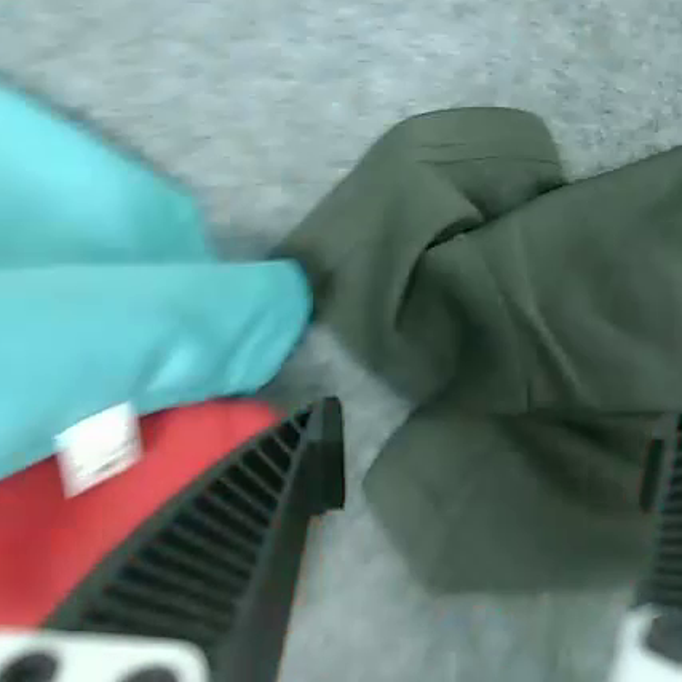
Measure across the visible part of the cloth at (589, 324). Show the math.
Physical span ~ 12.5 cm
Edges: (588, 180), (592, 582)
Apparent span = sqrt((592 - 588)**2 + (582 - 180)**2) = 402 px
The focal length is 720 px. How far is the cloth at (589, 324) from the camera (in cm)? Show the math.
Depth = focal length * physical span / apparent span = 720 * 12.5 / 402 = 22.4 cm
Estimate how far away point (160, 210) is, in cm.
21.7
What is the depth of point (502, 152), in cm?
24.0
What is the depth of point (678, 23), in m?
0.26
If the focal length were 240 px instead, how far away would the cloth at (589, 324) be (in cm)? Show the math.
Depth = focal length * physical span / apparent span = 240 * 12.5 / 402 = 7.5 cm
